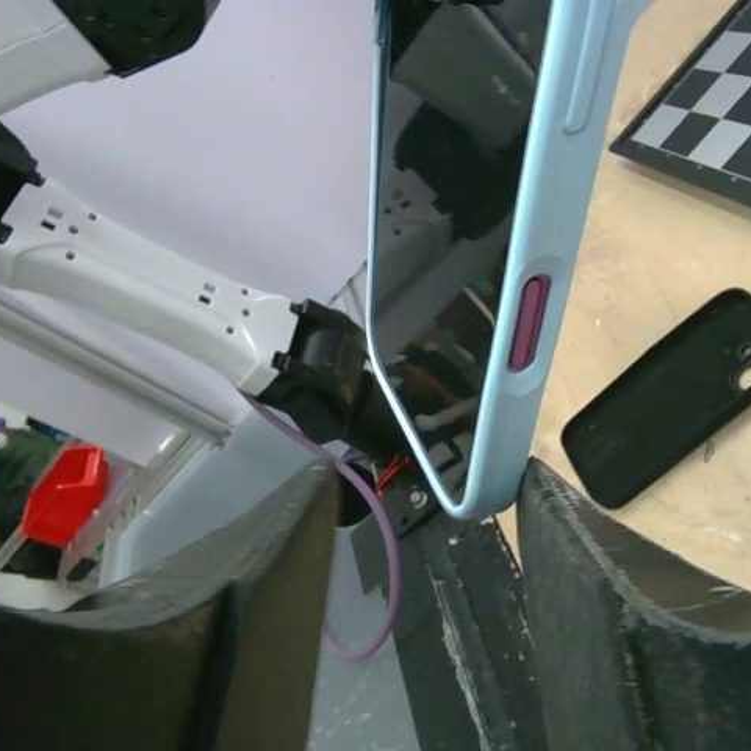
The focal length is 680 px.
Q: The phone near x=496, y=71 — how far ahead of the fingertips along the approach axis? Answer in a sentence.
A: The phone near x=496, y=71 lies ahead of the gripper tips, along the gripper axis, by 1 in.
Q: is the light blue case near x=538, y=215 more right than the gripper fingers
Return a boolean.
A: True
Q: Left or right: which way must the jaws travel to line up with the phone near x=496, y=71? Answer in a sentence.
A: To bring the tool in line with the phone near x=496, y=71, nudge it right.
